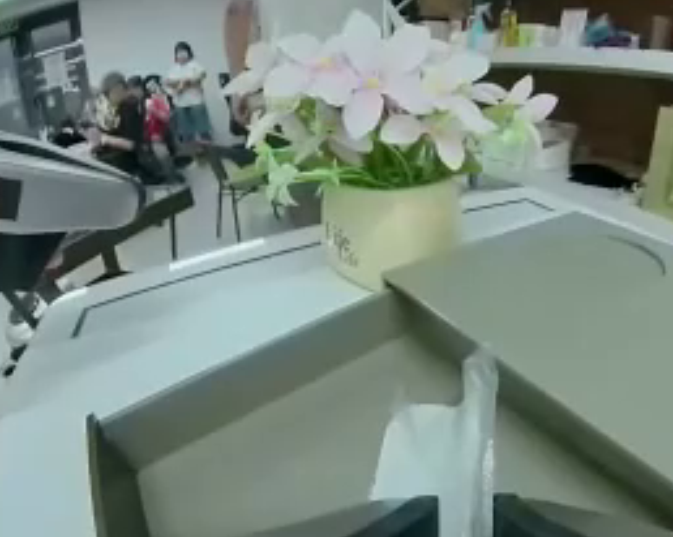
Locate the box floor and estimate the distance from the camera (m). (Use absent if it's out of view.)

(280,436), 0.186 meters

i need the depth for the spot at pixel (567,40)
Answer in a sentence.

The camera depth at the spot at pixel (567,40) is 1.044 meters.

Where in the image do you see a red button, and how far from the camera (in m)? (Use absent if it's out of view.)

absent

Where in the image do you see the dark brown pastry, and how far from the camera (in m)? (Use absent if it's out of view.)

absent

